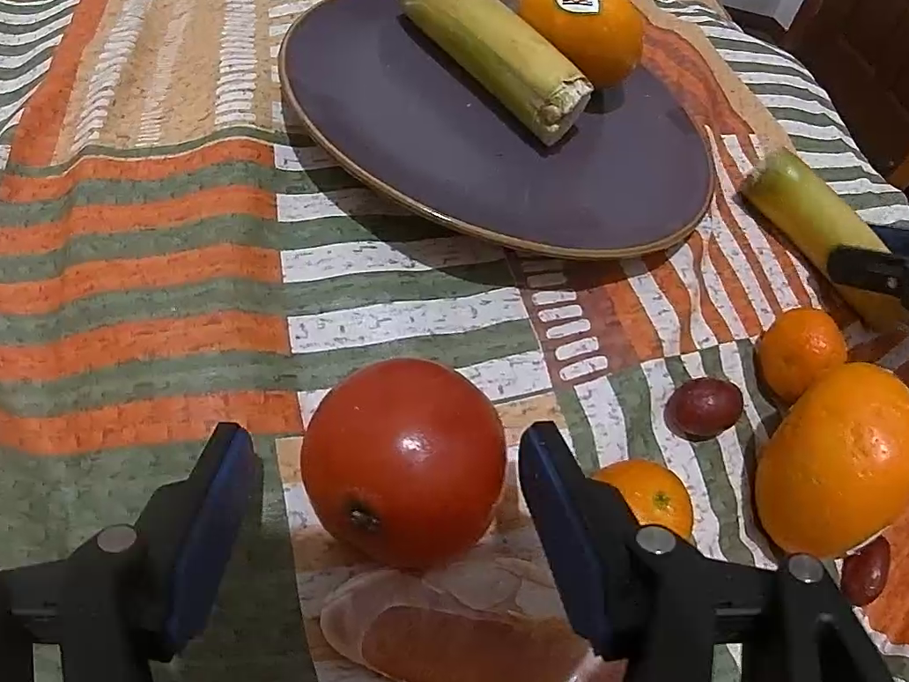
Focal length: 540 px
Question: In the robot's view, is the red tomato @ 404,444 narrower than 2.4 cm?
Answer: No

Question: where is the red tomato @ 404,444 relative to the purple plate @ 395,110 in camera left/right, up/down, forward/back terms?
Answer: 0.1 cm right; 10.2 cm down; 10.4 cm back

